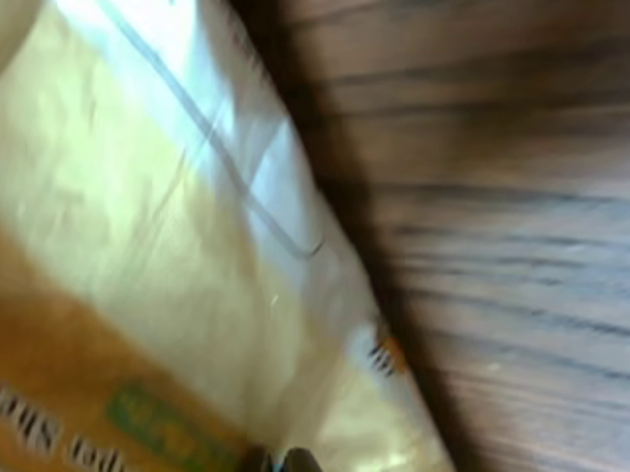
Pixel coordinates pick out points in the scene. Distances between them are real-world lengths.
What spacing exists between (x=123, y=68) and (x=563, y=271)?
0.225 ft

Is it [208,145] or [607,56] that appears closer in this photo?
[607,56]

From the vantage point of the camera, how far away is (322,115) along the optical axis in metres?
0.090

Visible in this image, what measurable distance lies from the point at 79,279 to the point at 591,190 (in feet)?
0.269

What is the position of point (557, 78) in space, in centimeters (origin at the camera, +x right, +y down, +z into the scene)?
(2.6, -1.7, 7.2)

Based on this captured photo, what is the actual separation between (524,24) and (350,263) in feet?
0.151

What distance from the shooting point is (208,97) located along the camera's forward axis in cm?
9.0

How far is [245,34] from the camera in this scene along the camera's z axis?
8.7 centimetres

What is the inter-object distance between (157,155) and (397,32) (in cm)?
4.3

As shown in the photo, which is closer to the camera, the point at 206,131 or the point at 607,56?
the point at 607,56

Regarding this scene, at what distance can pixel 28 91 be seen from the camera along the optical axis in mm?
100

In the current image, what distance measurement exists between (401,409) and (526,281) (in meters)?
0.034

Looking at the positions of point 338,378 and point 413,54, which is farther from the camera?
point 338,378

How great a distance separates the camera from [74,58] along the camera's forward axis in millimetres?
95

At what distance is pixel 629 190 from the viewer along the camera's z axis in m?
0.076

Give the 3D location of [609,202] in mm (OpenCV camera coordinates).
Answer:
(35, -4, 79)

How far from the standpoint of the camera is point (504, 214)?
87 millimetres

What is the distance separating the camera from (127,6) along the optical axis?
0.284ft

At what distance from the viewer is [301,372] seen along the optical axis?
107 millimetres

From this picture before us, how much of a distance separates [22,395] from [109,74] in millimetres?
54

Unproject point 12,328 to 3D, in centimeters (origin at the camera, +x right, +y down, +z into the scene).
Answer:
(-5.2, 1.6, 10.7)
